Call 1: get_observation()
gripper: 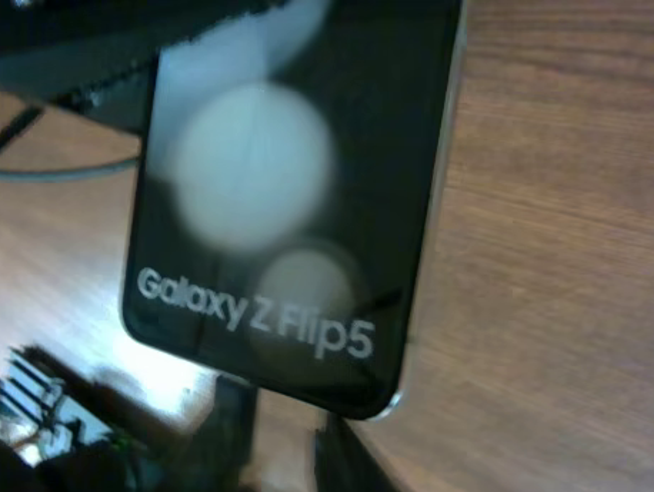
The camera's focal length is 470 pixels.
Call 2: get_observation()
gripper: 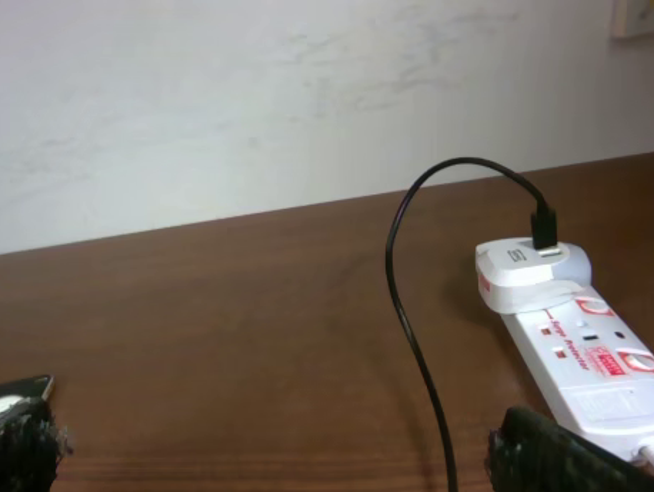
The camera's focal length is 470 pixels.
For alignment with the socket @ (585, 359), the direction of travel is right.
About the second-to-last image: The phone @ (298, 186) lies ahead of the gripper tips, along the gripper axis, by 1.7 cm.
